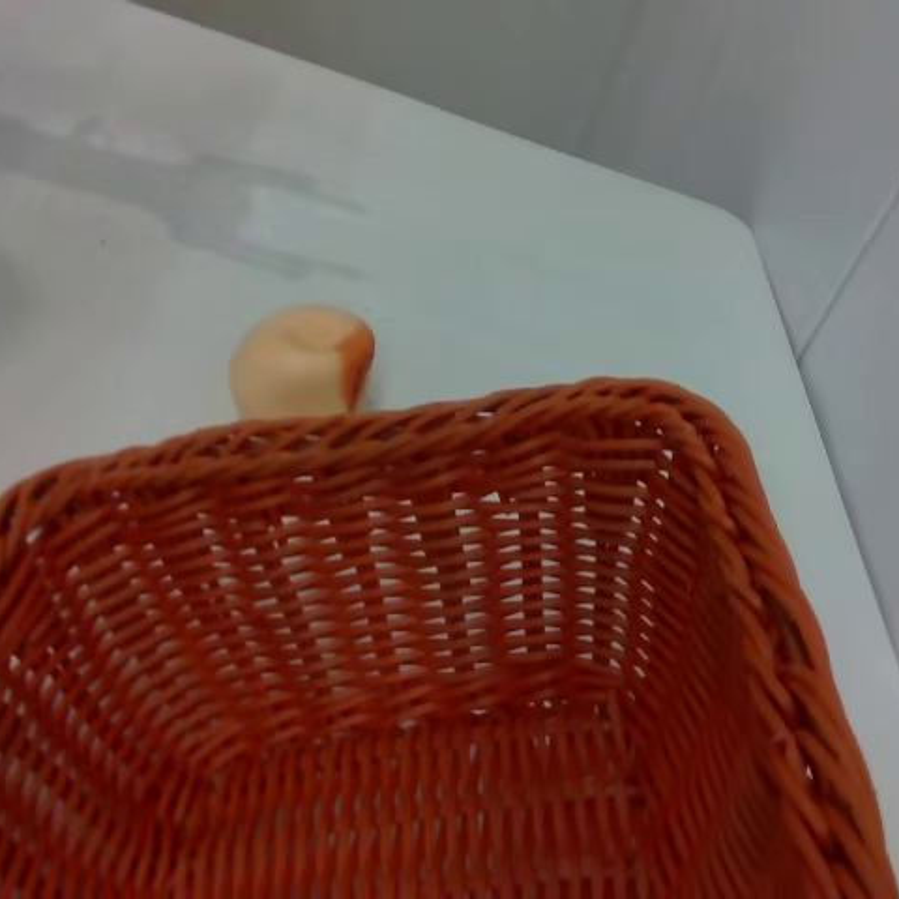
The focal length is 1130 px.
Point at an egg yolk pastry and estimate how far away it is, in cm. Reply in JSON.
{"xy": [300, 362], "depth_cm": 41.4}
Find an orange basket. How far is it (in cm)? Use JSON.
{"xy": [431, 656], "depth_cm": 33.3}
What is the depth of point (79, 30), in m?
0.634
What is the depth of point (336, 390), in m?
0.423
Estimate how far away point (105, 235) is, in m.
0.498
